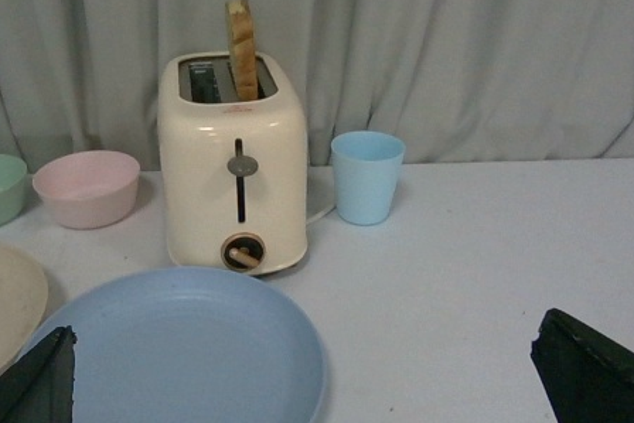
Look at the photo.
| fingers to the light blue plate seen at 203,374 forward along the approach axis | 23.3 cm |
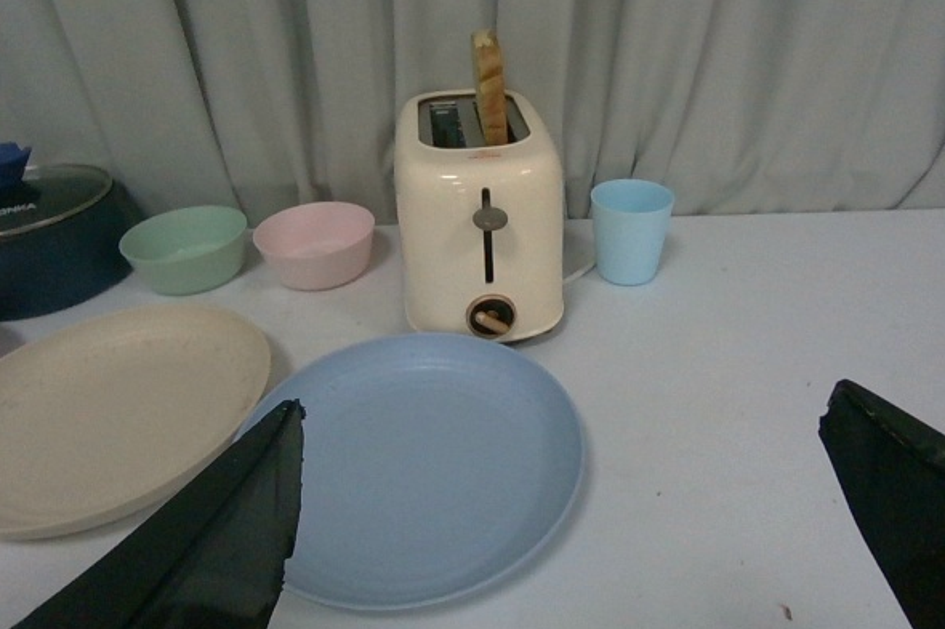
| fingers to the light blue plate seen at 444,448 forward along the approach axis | 23.7 cm |
